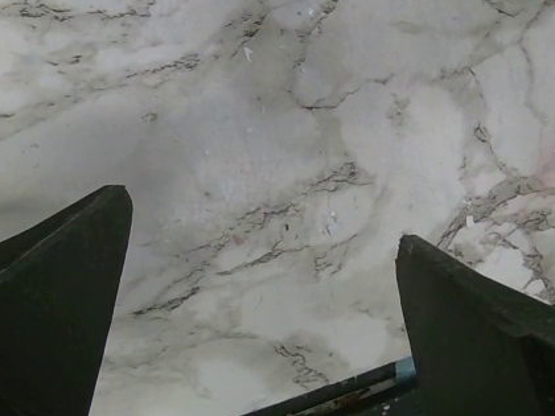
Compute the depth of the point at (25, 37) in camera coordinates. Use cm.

Close to 18.6 centimetres.

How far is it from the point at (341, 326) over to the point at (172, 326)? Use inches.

It's about 3.6 inches.

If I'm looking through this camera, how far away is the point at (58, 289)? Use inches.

Its depth is about 4.2 inches.

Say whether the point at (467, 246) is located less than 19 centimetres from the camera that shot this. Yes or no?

no

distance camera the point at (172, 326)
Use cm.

Somewhere near 23.4 centimetres.

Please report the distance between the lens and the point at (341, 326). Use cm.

Depth: 27.6 centimetres.

